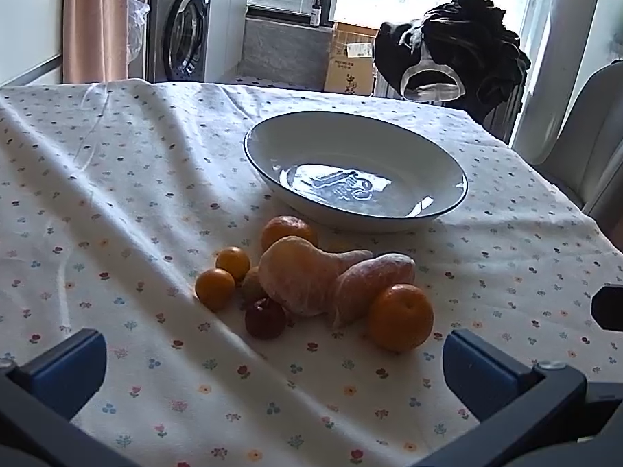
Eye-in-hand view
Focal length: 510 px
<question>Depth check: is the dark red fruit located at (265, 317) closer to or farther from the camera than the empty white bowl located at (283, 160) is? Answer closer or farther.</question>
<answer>closer</answer>
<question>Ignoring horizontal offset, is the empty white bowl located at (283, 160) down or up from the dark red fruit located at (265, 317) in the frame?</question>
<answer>up</answer>
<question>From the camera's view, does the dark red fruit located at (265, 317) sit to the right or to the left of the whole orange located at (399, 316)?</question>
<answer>left</answer>
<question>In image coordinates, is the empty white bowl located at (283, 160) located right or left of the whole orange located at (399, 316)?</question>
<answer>left</answer>
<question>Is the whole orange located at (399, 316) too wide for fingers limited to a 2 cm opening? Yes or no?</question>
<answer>yes</answer>
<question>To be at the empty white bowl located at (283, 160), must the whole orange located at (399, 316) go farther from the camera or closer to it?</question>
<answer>farther</answer>
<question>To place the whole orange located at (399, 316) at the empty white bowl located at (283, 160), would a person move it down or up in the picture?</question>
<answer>up</answer>
